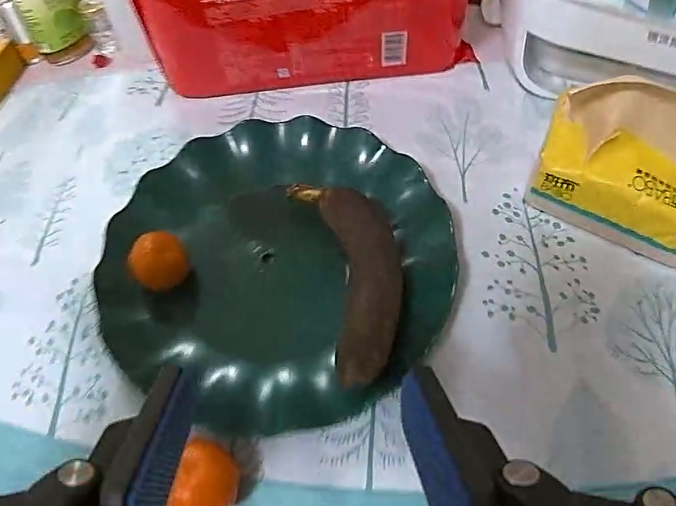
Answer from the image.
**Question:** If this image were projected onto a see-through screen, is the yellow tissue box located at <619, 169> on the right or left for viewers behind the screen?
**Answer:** Left.

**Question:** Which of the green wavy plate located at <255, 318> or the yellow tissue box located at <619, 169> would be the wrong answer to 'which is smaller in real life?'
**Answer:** The green wavy plate.

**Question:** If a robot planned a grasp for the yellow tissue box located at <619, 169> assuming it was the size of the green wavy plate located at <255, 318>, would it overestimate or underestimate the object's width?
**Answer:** Overestimate.

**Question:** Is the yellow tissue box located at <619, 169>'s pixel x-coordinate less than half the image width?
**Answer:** No.

